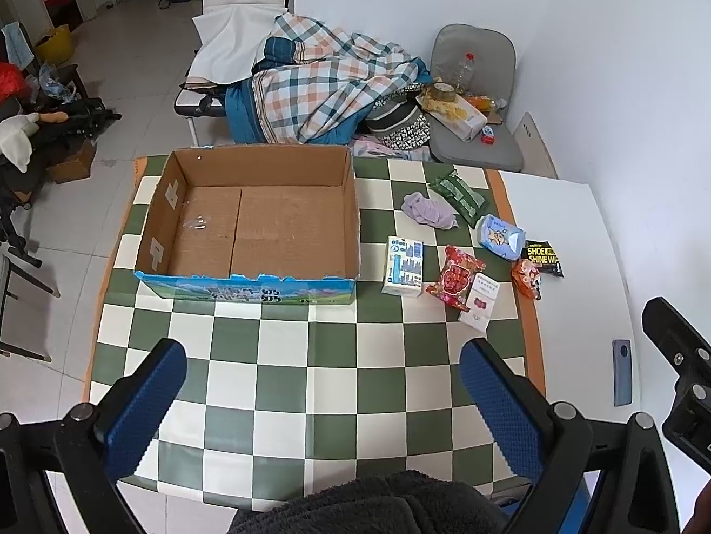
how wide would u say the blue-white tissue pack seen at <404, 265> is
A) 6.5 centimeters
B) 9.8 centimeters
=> A) 6.5 centimeters
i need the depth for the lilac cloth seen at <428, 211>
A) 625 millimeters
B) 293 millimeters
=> A) 625 millimeters
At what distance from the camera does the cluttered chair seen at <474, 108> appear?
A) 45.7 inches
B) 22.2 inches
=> A) 45.7 inches
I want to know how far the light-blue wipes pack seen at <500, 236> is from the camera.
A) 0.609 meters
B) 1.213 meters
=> A) 0.609 meters
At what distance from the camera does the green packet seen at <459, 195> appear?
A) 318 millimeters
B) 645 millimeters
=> B) 645 millimeters
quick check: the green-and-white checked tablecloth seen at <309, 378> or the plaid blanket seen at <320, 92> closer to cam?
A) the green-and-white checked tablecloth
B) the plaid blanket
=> A) the green-and-white checked tablecloth
